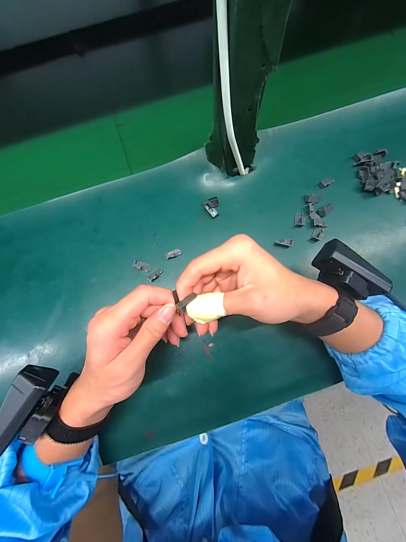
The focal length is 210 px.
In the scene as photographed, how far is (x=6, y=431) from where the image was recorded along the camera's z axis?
0.19m

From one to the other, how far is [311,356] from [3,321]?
41.3 cm

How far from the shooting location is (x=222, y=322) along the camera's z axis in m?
0.28

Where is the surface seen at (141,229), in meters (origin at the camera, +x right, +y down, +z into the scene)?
(-0.087, -0.059, 0.305)

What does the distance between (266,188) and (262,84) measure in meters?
0.13

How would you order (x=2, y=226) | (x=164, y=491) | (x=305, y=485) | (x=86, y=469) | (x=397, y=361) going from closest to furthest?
(x=397, y=361) → (x=86, y=469) → (x=2, y=226) → (x=305, y=485) → (x=164, y=491)

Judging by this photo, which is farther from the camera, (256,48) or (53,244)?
(53,244)

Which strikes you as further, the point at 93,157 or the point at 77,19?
the point at 77,19

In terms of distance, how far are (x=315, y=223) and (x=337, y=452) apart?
1.09 metres

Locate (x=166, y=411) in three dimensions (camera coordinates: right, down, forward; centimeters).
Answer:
(-4.6, 17.6, 26.8)

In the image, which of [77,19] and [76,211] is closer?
[76,211]

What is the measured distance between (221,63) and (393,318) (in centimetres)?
28.5

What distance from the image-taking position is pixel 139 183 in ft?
1.03

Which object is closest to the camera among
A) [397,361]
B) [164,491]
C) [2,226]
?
[397,361]

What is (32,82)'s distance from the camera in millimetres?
420

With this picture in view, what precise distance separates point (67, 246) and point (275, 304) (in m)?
0.29

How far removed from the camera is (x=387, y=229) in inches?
11.85

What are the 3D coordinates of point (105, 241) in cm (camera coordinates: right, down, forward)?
(-14.1, -4.3, 30.8)

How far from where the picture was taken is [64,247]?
308mm

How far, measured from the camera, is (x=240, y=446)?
39.0 centimetres

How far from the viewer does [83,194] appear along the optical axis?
0.31m

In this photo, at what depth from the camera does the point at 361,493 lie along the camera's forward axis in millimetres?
855

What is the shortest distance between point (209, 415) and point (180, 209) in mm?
274
